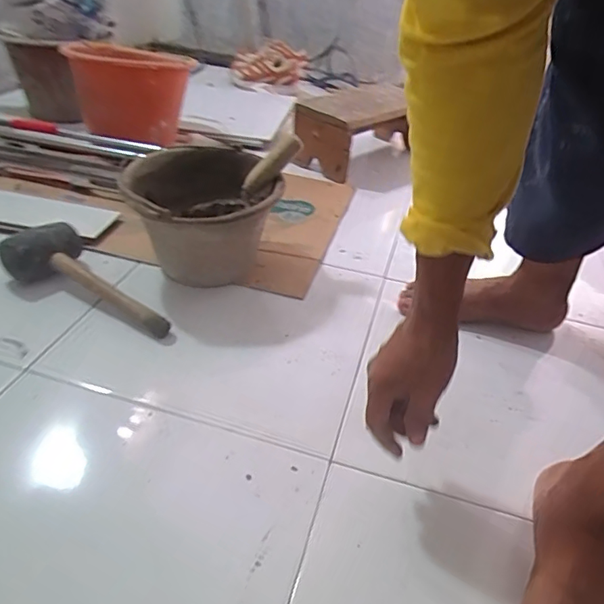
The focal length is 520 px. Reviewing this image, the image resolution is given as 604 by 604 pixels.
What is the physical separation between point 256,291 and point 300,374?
175 mm

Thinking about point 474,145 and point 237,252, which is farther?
point 237,252

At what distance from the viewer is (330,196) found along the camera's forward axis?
1.115 meters

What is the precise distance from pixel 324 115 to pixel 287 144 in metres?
0.370

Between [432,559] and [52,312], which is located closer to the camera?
[432,559]

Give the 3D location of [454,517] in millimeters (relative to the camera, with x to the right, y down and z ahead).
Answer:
(160, 226, 542)

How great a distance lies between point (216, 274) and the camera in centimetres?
80.3

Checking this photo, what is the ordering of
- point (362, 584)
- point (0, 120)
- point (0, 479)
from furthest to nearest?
1. point (0, 120)
2. point (0, 479)
3. point (362, 584)

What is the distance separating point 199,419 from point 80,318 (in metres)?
0.255

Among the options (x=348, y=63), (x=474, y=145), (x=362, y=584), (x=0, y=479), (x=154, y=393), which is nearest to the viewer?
(x=474, y=145)

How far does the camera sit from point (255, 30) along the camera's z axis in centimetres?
202.8

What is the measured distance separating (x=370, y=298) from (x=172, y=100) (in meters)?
0.640

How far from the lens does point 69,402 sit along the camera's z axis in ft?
2.063

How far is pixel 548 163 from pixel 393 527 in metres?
0.430

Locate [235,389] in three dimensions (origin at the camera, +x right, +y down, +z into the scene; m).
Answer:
(-0.085, 0.113, 0.666)

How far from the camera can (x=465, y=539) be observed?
0.524m

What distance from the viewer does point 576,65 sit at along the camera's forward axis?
52.6cm

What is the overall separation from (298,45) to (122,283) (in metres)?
1.605

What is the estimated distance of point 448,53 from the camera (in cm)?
37.8

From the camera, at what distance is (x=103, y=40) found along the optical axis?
1.326 meters

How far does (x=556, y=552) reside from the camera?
0.463 m

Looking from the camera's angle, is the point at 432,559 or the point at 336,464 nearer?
the point at 432,559

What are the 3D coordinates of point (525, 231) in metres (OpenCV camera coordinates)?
(0.292, -0.092, 0.677)
